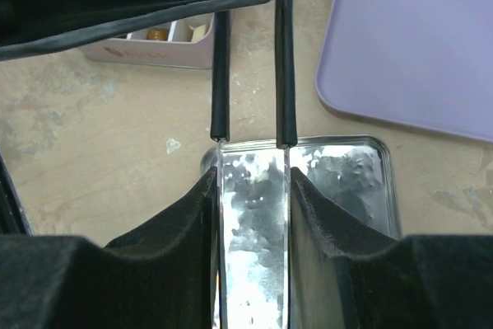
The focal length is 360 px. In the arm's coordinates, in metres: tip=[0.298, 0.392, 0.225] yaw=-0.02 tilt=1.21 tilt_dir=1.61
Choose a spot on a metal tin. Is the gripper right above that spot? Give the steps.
Metal tin: pixel (345, 163)
Spot straight below the gripper: (291, 217)
Offset right in the picture ≈ 0.054 m
Offset up in the picture ≈ 0.049 m
Picture right, in the arm's axes = (cos(yaw), sin(yaw)) = (cos(-0.02), sin(-0.02)) = (1.000, -0.020)
Picture up, in the arm's axes = (-sin(yaw), cos(yaw)) = (0.020, 1.000)
Move = offset right × picture right + offset up × picture up = 0.054 × (1.000, -0.020) + 0.049 × (0.020, 1.000) = (0.055, 0.048) m
Target = tip + move = (0.298, 0.392) + (0.055, 0.048) = (0.353, 0.440) m
Distance to move = √(0.055² + 0.048²) = 0.073 m
Lined up (within 0.02 m)? 0.073 ≥ 0.02, so no
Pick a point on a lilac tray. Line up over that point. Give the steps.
Lilac tray: pixel (456, 57)
Spot straight below the gripper: (291, 217)
Offset right in the picture ≈ 0.172 m
Offset up in the picture ≈ 0.154 m
Picture right, in the arm's axes = (cos(yaw), sin(yaw)) = (cos(-0.02), sin(-0.02)) = (1.000, -0.020)
Picture up, in the arm's axes = (-sin(yaw), cos(yaw)) = (0.020, 1.000)
Move = offset right × picture right + offset up × picture up = 0.172 × (1.000, -0.020) + 0.154 × (0.020, 1.000) = (0.175, 0.151) m
Target = tip + move = (0.298, 0.392) + (0.175, 0.151) = (0.473, 0.543) m
Distance to move = √(0.175² + 0.151²) = 0.231 m
Lined up already (within 0.02 m)? 0.231 ≥ 0.02, so no
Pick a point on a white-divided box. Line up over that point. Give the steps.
White-divided box: pixel (129, 49)
Spot straight below the gripper: (291, 217)
Offset right in the picture ≈ -0.165 m
Offset up in the picture ≈ 0.174 m
Picture right, in the arm's axes = (cos(yaw), sin(yaw)) = (cos(-0.02), sin(-0.02)) = (1.000, -0.020)
Picture up, in the arm's axes = (-sin(yaw), cos(yaw)) = (0.020, 1.000)
Move = offset right × picture right + offset up × picture up = -0.165 × (1.000, -0.020) + 0.174 × (0.020, 1.000) = (-0.162, 0.177) m
Target = tip + move = (0.298, 0.392) + (-0.162, 0.177) = (0.136, 0.569) m
Distance to move = √((-0.162)² + 0.177²) = 0.240 m
Lined up already (within 0.02 m)? 0.240 ≥ 0.02, so no
